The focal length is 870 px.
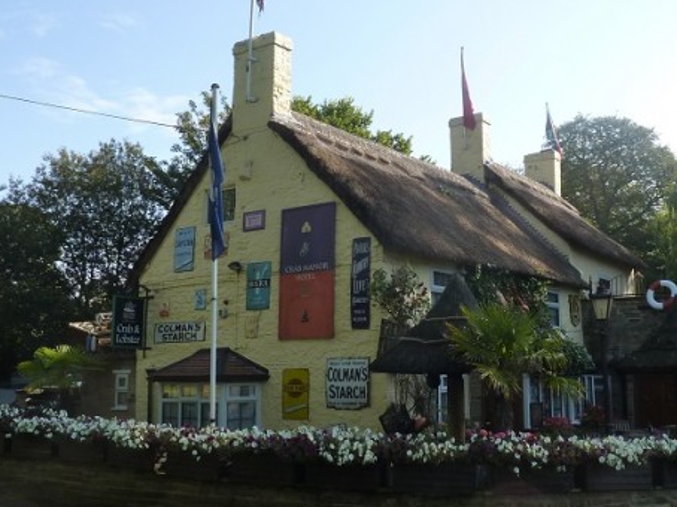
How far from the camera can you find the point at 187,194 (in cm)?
2262

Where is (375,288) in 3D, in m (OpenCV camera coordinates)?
(0.76, 0.72, 17.87)

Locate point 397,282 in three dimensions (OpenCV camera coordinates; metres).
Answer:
(1.22, 0.60, 17.87)

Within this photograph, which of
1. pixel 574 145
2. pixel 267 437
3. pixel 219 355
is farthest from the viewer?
pixel 574 145

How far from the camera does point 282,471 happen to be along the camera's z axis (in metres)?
11.0

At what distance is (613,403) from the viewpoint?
75.3 ft

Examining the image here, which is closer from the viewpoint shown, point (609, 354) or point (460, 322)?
point (460, 322)

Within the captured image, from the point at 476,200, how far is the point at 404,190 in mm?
4062

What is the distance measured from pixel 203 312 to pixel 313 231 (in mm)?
3787

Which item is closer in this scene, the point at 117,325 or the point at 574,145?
the point at 117,325

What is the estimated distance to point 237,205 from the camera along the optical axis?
21152 millimetres

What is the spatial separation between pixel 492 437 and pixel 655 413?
1399cm

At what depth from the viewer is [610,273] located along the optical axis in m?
26.8

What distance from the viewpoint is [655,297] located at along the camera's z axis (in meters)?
22.7

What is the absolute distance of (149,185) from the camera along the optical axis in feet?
124

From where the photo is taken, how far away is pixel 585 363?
19.1m

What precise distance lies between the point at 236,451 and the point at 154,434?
4.73 feet

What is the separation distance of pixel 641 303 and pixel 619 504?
14.2 metres

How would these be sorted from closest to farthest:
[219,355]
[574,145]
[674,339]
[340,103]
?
1. [674,339]
2. [219,355]
3. [340,103]
4. [574,145]

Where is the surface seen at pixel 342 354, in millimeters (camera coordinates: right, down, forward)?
(85, 2114, 18299)

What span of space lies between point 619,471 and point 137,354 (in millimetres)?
15135

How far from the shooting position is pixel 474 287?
62.0 feet

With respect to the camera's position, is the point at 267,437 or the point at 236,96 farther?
the point at 236,96
